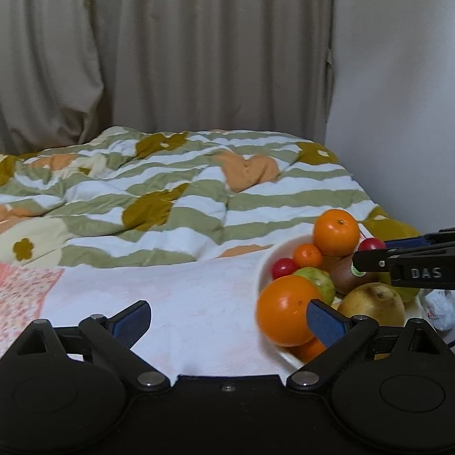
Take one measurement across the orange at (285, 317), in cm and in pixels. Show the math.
Actual size ≈ 5.8 cm
Endpoints: (279, 345), (295, 275)
Apparent size = sqrt((295 - 279)^2 + (345 - 275)^2) = 72 px
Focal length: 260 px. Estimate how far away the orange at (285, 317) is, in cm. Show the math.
Depth = focal length * actual size / apparent size = 260 * 5.8 / 72 = 20.9 cm
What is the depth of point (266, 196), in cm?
77.3
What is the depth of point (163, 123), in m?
1.218
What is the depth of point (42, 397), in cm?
4.3
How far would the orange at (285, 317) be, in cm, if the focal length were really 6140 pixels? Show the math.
Depth = focal length * actual size / apparent size = 6140 * 5.8 / 72 = 494.6 cm
